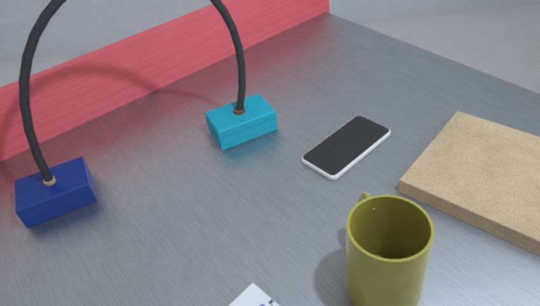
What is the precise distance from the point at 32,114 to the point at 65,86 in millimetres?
74

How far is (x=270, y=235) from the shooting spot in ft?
1.93

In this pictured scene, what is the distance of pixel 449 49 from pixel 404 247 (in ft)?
8.16

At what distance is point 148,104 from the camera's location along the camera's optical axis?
86.5 centimetres

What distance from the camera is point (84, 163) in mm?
693

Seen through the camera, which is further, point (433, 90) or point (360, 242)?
point (433, 90)

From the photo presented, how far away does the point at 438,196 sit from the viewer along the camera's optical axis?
22.65 inches

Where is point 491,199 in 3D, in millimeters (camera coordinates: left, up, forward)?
(-286, -60, 562)

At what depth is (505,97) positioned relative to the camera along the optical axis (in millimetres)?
755

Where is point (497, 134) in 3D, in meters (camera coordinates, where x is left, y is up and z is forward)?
(-0.341, 0.027, 0.651)

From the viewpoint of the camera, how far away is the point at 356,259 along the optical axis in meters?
0.44

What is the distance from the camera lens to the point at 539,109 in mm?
721

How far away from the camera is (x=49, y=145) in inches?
31.49

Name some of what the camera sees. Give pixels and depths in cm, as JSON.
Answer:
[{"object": "phone", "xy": [345, 146], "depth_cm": 69.3}, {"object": "mug", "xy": [388, 239], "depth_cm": 51.8}]

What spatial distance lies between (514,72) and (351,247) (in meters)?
2.42

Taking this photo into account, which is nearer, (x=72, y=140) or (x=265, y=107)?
(x=265, y=107)

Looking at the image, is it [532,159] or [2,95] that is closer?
[532,159]

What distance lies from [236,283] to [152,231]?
0.513 ft
